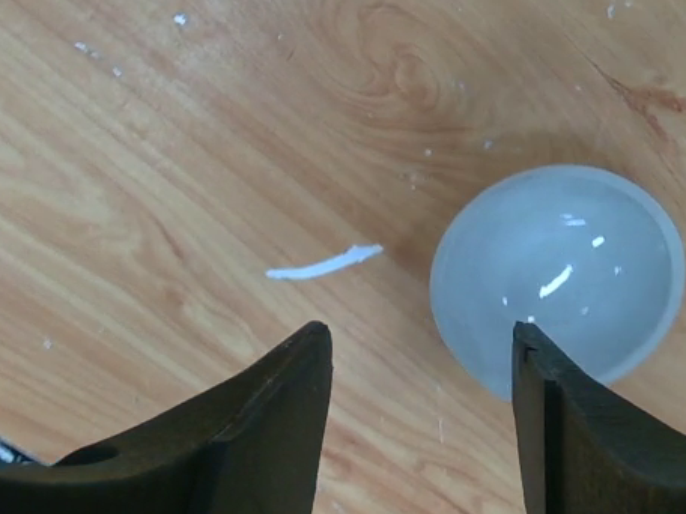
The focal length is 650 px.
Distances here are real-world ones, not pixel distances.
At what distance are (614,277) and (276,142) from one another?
0.097 meters

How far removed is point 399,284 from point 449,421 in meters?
0.049

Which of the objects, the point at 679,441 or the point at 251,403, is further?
the point at 251,403

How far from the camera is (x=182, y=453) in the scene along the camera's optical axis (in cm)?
7.8

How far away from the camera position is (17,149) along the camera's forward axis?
18.5 centimetres

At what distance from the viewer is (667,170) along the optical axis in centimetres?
16.8

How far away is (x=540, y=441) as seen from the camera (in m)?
0.099

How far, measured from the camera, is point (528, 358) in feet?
0.377

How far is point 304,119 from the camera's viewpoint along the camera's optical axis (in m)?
0.174

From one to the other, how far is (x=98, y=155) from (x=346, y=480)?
0.123 metres

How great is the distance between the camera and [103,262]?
194 millimetres

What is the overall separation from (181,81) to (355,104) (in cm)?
4.5

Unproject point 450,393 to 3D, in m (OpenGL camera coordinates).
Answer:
(0.034, -0.042, -0.198)

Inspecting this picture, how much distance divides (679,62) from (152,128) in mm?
140

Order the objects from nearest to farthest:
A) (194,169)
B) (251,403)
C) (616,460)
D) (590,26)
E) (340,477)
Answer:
(616,460) → (251,403) → (590,26) → (194,169) → (340,477)

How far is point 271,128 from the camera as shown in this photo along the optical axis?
176 millimetres

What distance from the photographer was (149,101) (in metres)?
0.177

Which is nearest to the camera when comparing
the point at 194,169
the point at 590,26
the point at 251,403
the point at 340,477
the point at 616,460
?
the point at 616,460

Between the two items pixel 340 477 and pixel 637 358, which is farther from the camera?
pixel 340 477

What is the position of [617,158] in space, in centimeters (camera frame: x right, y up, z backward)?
(7.5, 2.7, -16.8)

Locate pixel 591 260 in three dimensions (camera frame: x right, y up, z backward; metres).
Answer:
(0.066, -0.001, -0.163)

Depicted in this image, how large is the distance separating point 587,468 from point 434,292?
0.319 feet

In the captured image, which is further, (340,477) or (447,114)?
(340,477)
